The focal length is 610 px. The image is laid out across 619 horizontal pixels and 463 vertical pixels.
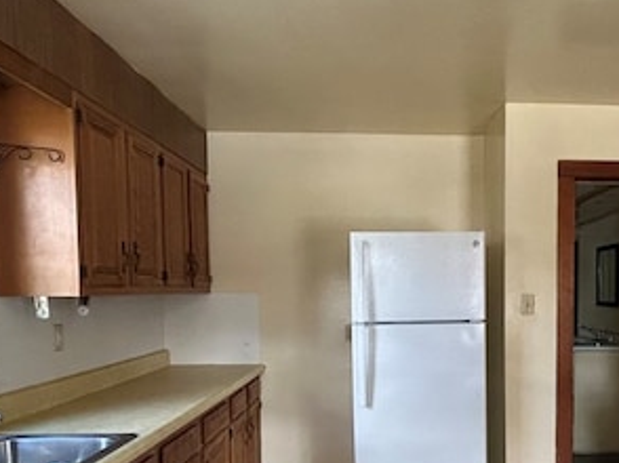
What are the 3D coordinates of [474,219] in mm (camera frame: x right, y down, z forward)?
(1090, -72, 3899)

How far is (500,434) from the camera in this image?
3253 mm

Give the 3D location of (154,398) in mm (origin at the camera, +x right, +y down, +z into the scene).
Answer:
(-666, 755, 2785)

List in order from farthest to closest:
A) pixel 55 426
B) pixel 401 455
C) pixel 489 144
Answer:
pixel 489 144, pixel 401 455, pixel 55 426

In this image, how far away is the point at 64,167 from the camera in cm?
240

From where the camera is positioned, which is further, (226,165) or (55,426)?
(226,165)

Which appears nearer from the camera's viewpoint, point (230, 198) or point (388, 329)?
point (388, 329)

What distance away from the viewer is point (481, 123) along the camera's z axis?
3.67 m

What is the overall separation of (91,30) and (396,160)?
194cm

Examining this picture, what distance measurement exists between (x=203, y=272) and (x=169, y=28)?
1606mm

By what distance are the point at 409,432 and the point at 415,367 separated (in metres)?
0.35

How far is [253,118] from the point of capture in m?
3.80

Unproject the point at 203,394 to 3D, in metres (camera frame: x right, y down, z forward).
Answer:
(-0.47, 0.76, 2.83)

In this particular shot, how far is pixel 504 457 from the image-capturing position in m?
3.13

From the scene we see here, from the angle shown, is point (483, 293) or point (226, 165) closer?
point (483, 293)

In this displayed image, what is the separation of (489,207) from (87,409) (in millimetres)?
2437

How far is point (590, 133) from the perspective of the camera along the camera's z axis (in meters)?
3.22

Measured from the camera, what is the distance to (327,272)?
3979mm

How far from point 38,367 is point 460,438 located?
196 cm

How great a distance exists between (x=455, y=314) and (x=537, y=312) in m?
0.49

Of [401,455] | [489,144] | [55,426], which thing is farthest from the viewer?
[489,144]

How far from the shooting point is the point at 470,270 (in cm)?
309

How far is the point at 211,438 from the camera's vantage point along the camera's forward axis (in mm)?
2809
